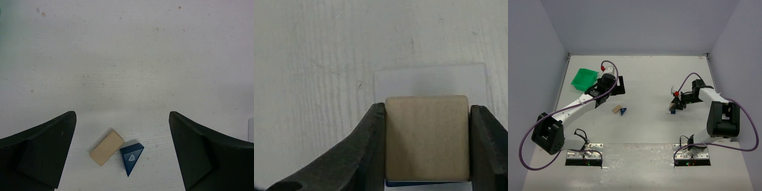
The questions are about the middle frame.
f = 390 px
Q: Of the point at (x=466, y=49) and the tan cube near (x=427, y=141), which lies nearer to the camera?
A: tan cube near (x=427, y=141)
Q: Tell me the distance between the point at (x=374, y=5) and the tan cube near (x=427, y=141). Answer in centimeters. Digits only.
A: 10.4
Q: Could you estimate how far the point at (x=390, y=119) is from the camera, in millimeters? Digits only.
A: 140
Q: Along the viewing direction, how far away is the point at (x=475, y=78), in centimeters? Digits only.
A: 19.5
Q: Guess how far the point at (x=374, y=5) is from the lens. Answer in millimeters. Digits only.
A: 214
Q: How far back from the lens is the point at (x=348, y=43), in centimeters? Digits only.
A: 21.6
